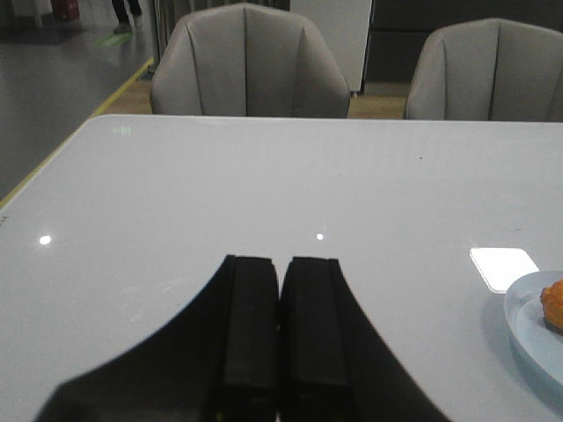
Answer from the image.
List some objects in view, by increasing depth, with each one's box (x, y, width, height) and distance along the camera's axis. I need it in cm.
1. light blue plate: [505, 271, 58, 123], 39.6 cm
2. gray upholstered chair: [404, 18, 159, 103], 105.1 cm
3. gray upholstered chair: [151, 4, 198, 114], 109.9 cm

